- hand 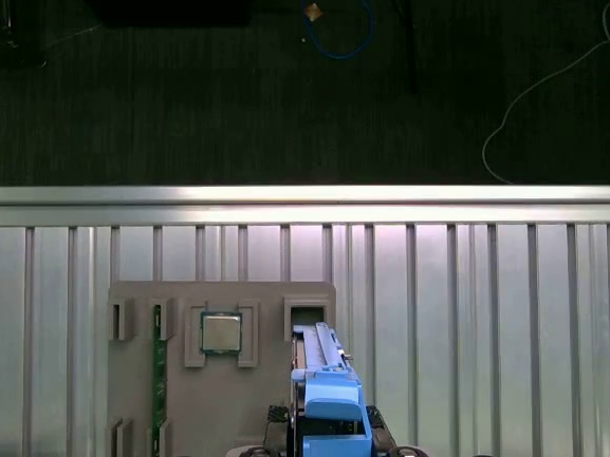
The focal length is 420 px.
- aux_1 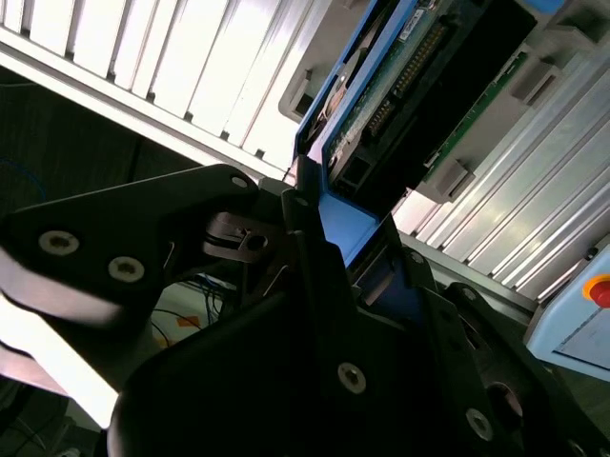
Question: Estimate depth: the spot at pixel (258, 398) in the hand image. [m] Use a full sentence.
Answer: Judging by eye, the spot at pixel (258, 398) in the hand image is 0.370 metres from the camera.

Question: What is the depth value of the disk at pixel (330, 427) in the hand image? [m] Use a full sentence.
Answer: Relative to the camera, the disk at pixel (330, 427) in the hand image sits at a depth of 0.124 metres.

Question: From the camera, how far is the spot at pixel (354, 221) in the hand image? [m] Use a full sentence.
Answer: The camera is separated from the spot at pixel (354, 221) in the hand image by 0.397 metres.

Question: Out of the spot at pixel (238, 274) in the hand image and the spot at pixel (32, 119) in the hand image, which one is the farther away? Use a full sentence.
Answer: Comparing the spot at pixel (32, 119) in the hand image and the spot at pixel (238, 274) in the hand image, the more distant object is the spot at pixel (32, 119) in the hand image.

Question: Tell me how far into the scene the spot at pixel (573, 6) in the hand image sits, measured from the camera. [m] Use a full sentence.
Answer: In camera coordinates, the spot at pixel (573, 6) in the hand image has a depth of 1.294 metres.

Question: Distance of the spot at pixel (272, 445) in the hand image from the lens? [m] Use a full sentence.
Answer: The camera is separated from the spot at pixel (272, 445) in the hand image by 0.114 metres.

